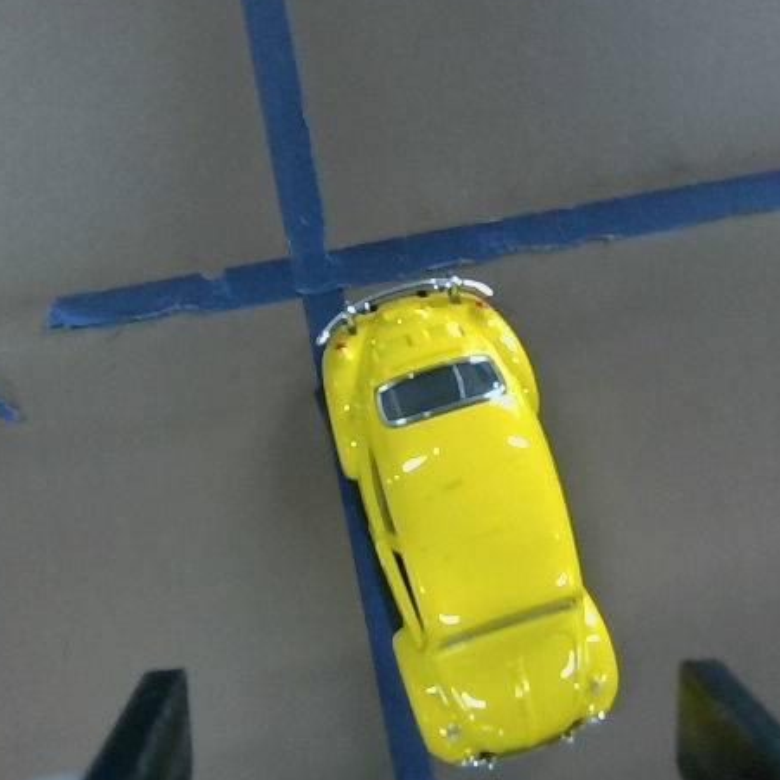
To face the yellow beetle car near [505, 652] head-on, the hand should translate 17 mm right and 3 mm up.
Measured along the approach axis, the fingertips are short of the yellow beetle car by 7 mm.
